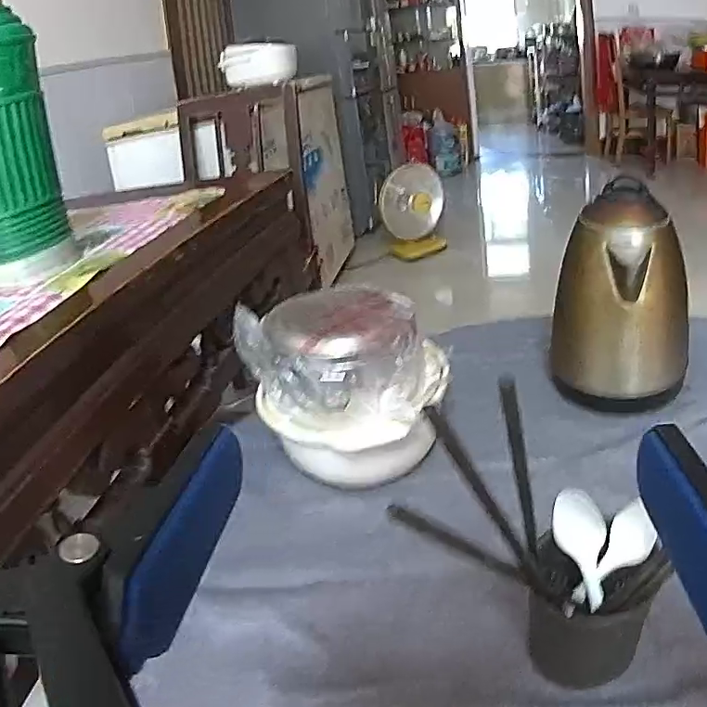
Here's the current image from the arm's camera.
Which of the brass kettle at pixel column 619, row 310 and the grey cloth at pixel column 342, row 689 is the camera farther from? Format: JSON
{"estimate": "brass kettle"}
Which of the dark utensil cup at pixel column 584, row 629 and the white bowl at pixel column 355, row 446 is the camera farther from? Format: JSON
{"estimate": "white bowl"}
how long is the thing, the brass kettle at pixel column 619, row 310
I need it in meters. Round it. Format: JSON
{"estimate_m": 0.24}
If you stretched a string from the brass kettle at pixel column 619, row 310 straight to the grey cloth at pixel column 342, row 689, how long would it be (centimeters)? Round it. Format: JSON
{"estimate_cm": 41}
